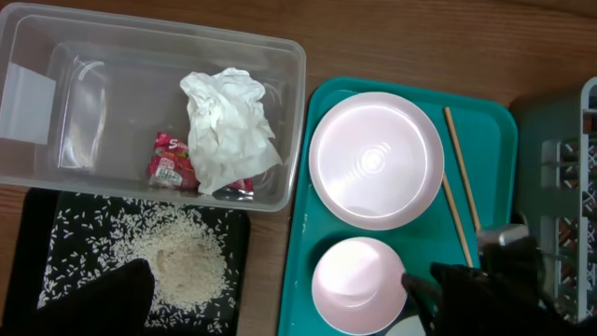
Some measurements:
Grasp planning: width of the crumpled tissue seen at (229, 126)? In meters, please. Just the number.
0.098
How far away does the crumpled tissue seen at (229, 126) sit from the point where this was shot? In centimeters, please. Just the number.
37.4
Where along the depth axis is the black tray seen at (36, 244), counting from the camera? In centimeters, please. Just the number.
38.4
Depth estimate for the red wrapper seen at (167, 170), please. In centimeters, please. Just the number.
37.5
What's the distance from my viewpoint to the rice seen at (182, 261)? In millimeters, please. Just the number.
396
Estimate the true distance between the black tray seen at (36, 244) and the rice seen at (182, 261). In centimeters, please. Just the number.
18.5
